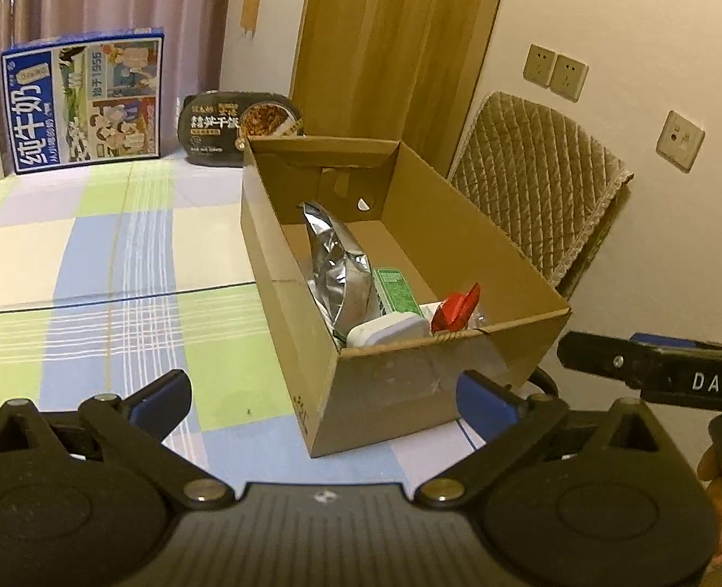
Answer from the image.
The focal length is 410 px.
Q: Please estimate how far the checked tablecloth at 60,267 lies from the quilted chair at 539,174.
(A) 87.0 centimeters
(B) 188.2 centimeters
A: A
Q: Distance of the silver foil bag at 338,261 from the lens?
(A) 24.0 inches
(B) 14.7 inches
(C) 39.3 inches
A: B
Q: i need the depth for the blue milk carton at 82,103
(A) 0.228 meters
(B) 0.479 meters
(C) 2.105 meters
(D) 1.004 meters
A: B
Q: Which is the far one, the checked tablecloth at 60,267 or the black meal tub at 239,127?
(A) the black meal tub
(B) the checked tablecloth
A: A
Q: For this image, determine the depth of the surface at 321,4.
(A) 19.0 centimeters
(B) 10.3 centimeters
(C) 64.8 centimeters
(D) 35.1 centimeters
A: C
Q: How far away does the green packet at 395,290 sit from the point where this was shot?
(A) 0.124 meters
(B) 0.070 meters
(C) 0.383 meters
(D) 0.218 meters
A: C
